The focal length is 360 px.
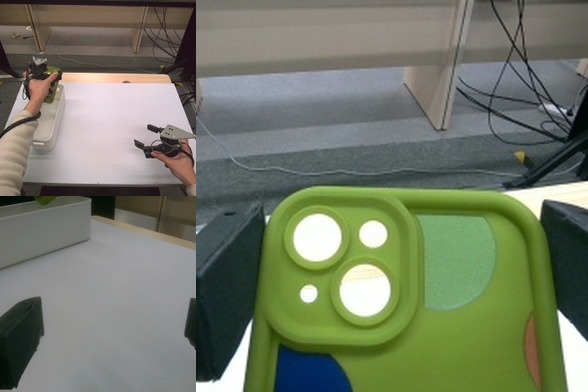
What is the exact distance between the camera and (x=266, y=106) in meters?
1.796

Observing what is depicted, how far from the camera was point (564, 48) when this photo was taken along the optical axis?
154.8cm

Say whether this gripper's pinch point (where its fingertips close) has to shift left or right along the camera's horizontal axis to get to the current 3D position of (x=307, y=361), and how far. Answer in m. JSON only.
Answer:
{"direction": "left", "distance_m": 0.024}

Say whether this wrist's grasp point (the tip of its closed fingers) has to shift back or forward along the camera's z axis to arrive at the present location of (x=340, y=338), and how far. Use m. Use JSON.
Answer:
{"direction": "back", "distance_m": 0.030}

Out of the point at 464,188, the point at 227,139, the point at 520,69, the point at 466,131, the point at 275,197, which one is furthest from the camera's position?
the point at 520,69

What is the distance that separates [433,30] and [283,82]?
3.263 feet

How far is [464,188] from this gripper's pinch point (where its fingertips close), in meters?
1.318

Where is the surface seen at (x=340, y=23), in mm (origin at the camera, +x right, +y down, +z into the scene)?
(-192, -641, 1304)

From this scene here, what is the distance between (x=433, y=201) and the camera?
0.304 feet

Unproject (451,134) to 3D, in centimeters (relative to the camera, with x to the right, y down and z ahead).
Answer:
(27.6, -28.7, 168.0)

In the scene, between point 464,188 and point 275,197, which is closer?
point 275,197

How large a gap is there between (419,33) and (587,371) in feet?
4.525

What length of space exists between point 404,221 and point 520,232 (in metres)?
0.031

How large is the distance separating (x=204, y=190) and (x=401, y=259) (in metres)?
1.406

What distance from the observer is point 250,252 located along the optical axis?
0.273ft

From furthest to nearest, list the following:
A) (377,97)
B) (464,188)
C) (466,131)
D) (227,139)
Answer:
(377,97) → (466,131) → (227,139) → (464,188)

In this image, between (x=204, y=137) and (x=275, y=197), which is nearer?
(x=275, y=197)

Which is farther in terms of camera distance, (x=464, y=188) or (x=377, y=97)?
(x=377, y=97)

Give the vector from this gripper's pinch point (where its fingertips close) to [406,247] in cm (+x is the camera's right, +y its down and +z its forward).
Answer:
(0.0, 0.5, -2.5)

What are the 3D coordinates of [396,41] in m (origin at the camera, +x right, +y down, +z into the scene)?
(0.014, -0.611, 1.402)

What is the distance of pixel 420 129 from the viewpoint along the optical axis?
1.698 m

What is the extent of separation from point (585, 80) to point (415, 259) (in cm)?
245.9

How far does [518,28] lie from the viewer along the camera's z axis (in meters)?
1.395

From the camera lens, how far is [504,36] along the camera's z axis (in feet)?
4.775

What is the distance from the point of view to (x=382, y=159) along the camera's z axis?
1.507 metres

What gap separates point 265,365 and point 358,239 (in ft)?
0.122

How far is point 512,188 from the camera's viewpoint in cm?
141.3
